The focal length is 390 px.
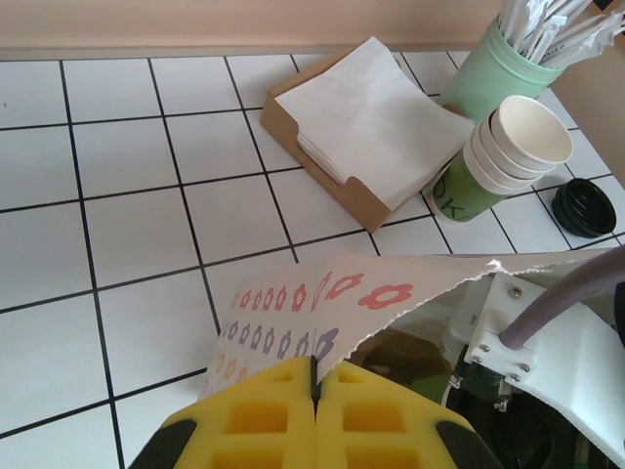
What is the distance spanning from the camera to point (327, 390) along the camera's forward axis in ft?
0.24

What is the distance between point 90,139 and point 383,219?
1.110 ft

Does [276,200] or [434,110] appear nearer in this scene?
[276,200]

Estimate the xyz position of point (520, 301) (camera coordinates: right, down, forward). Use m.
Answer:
(0.094, 0.029, 0.171)

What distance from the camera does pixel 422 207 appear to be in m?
0.51

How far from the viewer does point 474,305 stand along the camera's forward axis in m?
0.18

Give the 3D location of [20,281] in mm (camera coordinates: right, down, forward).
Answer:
(-263, 41, 345)

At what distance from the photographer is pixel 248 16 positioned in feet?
1.76

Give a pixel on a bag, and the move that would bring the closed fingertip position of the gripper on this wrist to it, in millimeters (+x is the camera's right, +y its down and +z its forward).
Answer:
[322,298], offset (2, -15, 27)

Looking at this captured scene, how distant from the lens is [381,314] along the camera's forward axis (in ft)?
0.29

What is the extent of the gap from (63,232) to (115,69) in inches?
8.94

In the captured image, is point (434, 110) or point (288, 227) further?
point (434, 110)

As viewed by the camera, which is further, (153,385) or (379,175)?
(379,175)

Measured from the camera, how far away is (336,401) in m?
0.07

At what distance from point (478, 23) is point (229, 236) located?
62.8cm

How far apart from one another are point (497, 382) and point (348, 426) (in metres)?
0.11

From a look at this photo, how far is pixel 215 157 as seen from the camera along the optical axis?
1.502 ft

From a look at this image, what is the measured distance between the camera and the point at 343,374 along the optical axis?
8.2cm
